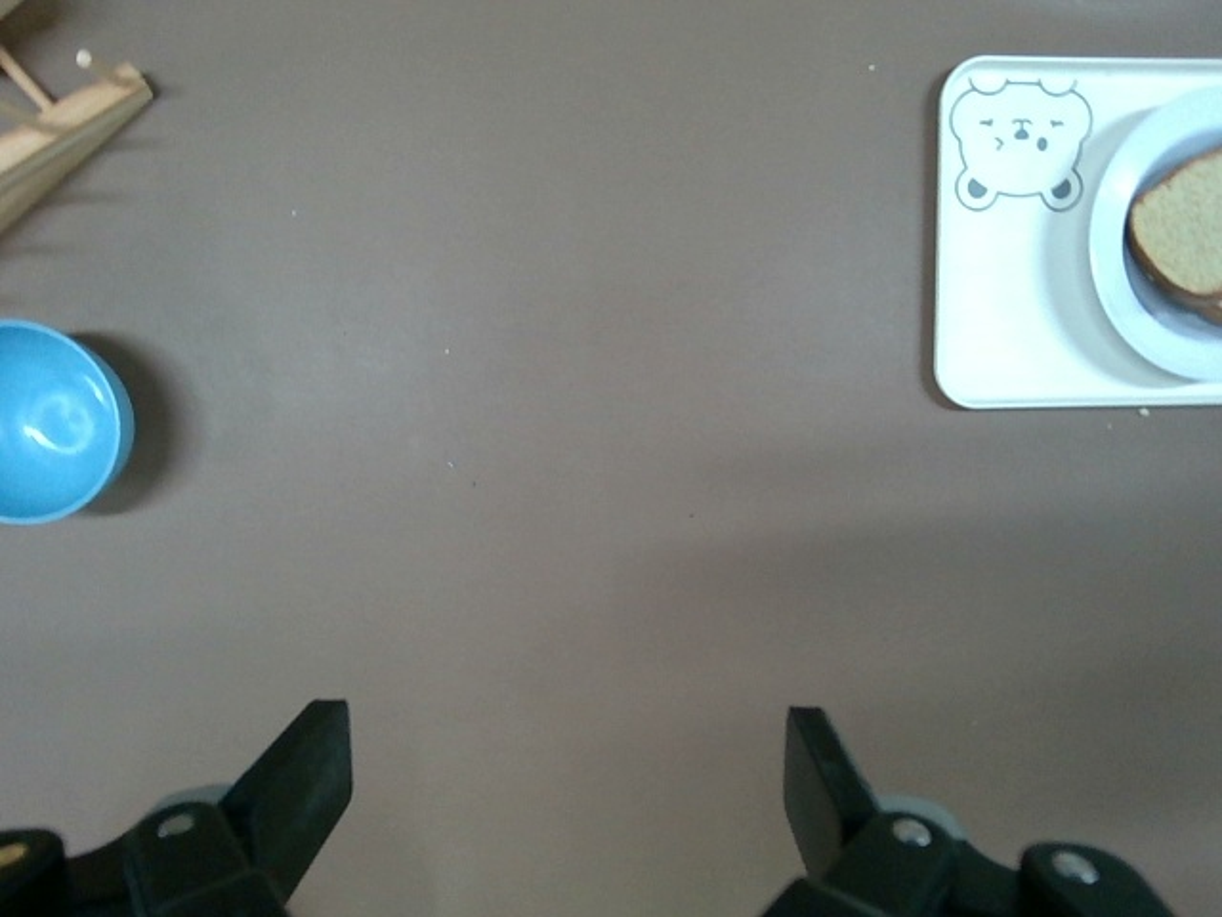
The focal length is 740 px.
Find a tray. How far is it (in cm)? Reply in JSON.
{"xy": [1024, 335], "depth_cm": 59.0}
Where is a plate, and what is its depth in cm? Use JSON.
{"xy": [1180, 128], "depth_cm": 55.1}
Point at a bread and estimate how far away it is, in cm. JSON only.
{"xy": [1177, 214], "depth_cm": 55.1}
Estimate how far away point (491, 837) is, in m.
0.596
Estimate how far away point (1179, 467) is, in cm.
61.0
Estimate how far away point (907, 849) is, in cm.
10.1
